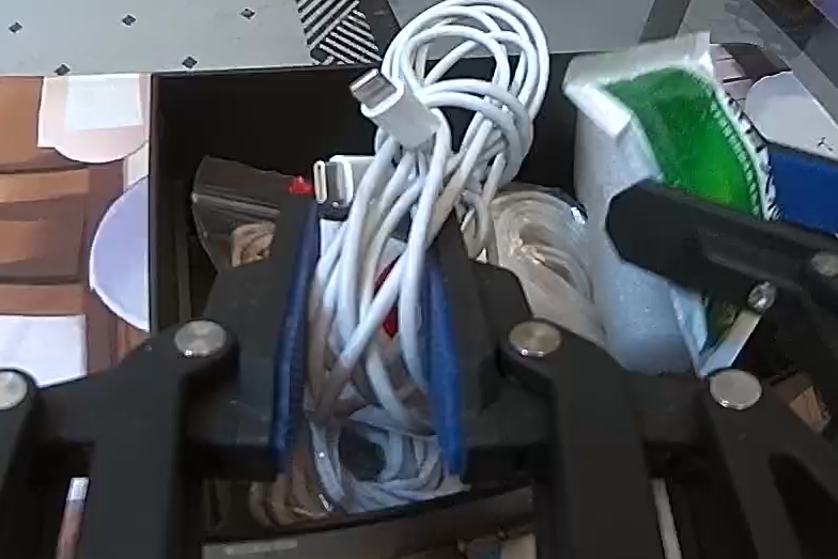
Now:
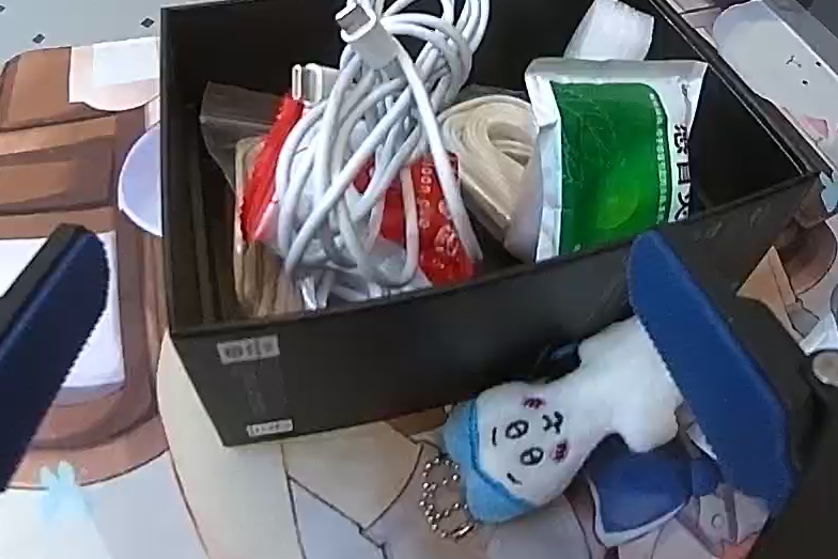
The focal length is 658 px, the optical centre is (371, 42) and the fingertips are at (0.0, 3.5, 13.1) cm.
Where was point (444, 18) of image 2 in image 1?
[495, 81]
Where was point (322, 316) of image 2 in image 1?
[342, 522]
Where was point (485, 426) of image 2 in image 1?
out of view
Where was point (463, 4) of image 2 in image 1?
[518, 61]
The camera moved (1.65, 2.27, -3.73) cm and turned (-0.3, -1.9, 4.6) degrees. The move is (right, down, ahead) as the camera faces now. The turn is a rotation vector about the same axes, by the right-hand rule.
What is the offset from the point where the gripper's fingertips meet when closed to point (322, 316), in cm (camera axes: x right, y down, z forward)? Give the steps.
In image 1: (342, 522)
Lens distortion: too large to triangulate
Depth ~ 12.4 cm
Right of the camera ~ -1.0 cm
Down from the camera ~ 5.5 cm
Offset = (right, down, depth) - fingertips = (-1.0, 5.5, 12.4) - (0.0, 3.5, 13.1) = (-1.0, 2.0, -0.7) cm
Would closing now pinch that exact spot? no
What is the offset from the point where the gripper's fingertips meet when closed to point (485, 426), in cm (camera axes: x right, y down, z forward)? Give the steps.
In image 1: out of view, so can't triangulate
Depth ~ 15.1 cm
Right of the camera ~ 3.0 cm
Down from the camera ~ 10.2 cm
Offset = (right, down, depth) - fingertips = (3.0, 10.2, 15.1) - (0.0, 3.5, 13.1) = (3.0, 6.7, 2.0) cm
Would closing now pinch that exact spot? no
